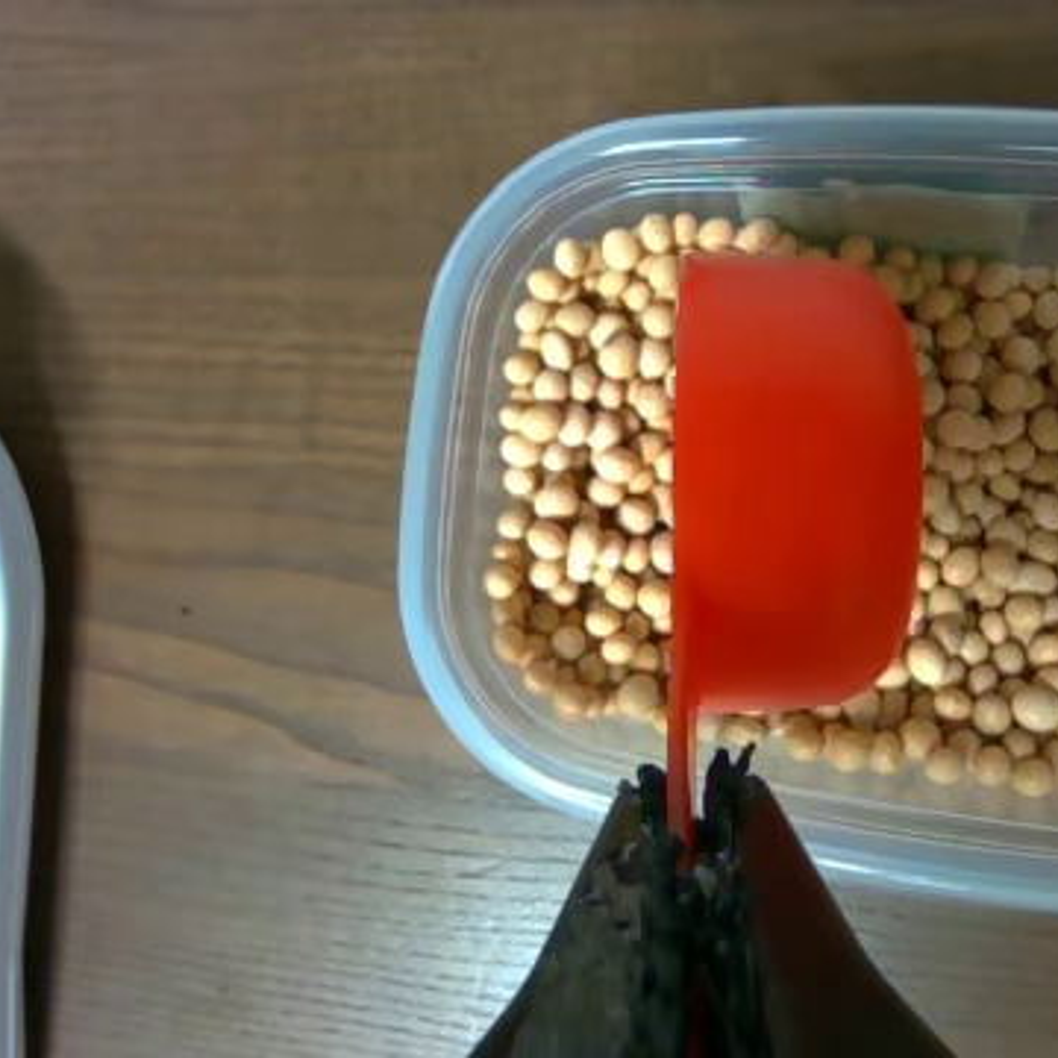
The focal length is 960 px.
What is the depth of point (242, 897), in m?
0.248
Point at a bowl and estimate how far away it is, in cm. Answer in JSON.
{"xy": [1024, 186], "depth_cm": 15.0}
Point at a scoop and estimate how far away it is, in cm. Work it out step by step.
Location: (797, 427)
Edge pixels: (677, 551), (918, 556)
Size in the image = √((918 - 677)² + (556 - 551)²) = 241 px
True size ≈ 2.6 cm
Depth = focal length · true size / size in the image = 960 · 2.6 / 241 = 10.4 cm
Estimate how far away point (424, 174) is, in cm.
24.1
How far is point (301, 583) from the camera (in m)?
0.246
